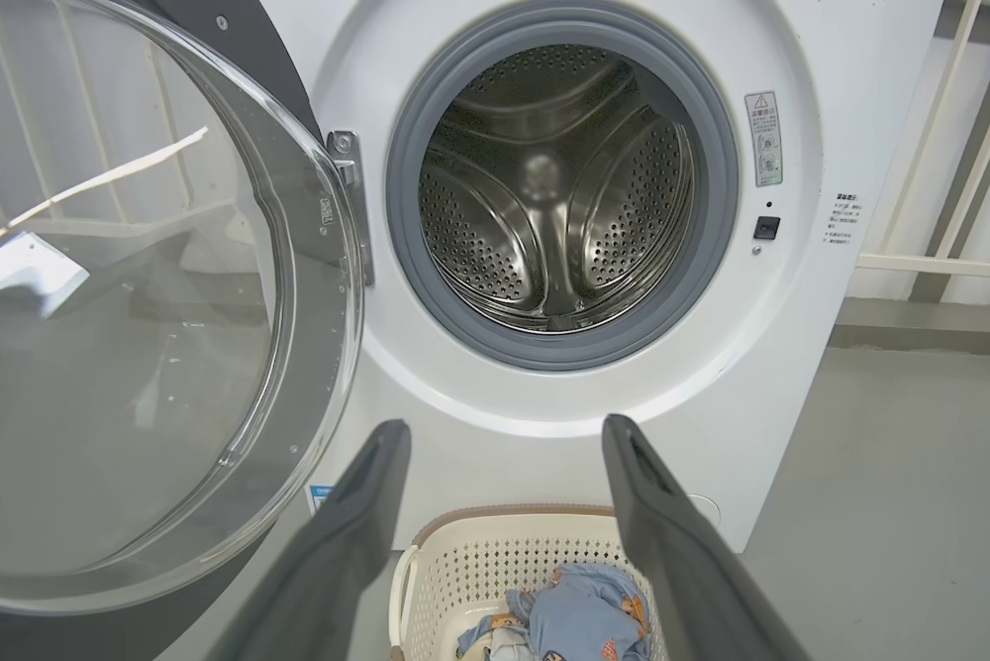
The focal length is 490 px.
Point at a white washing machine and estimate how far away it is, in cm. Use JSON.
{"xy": [628, 295], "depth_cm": 51.3}
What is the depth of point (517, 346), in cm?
51.9
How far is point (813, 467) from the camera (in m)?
0.85
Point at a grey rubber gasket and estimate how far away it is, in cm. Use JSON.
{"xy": [514, 26], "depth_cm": 38.0}
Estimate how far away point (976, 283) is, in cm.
139.8
